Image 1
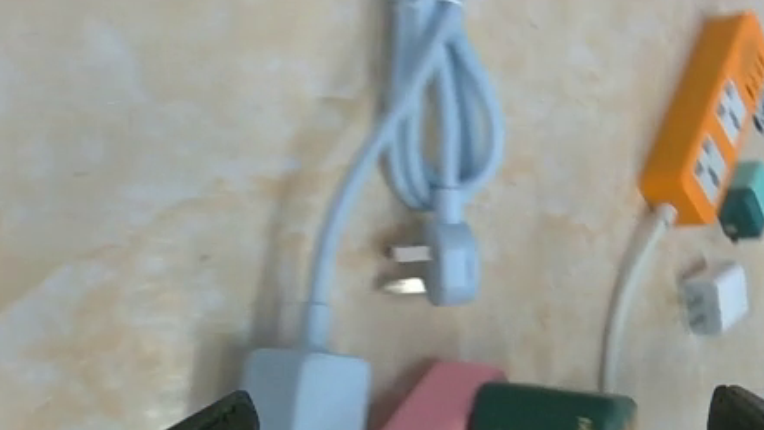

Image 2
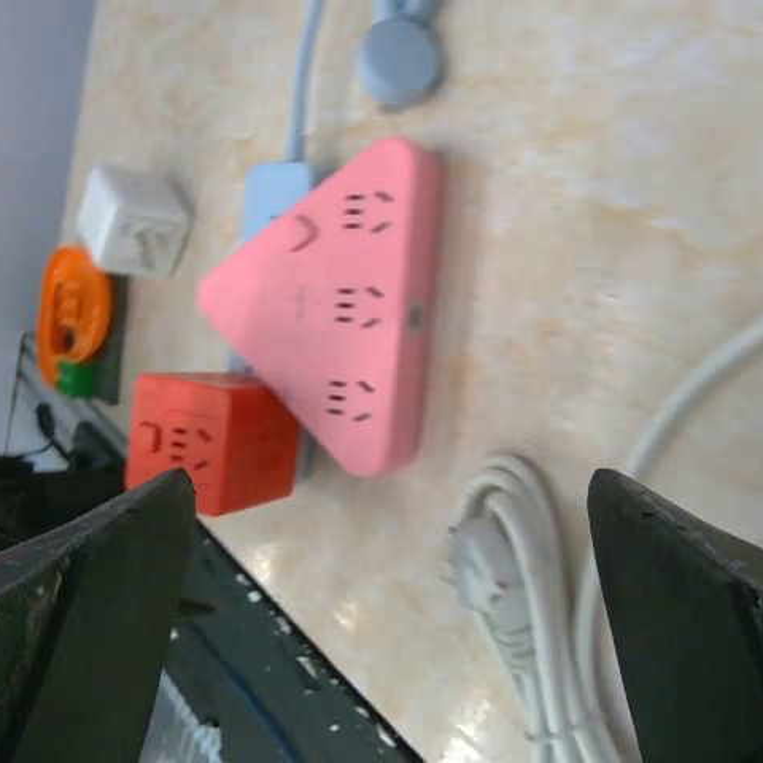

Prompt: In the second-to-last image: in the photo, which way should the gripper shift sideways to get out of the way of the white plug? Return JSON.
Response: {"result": "left"}

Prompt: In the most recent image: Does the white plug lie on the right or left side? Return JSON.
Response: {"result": "left"}

